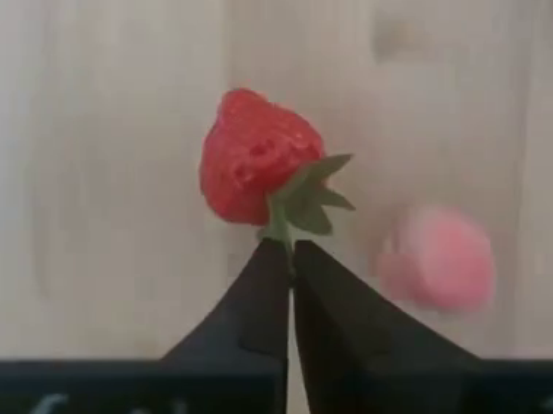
[INFO] far object pixel [425, 54] vs the strawberry @ [250, 158]: pixel [425, 54]
[INFO] pixel [277, 101] / the strawberry @ [250, 158] distance: 4.9 cm
[INFO] pixel [521, 73] depth estimate: 14.6 cm
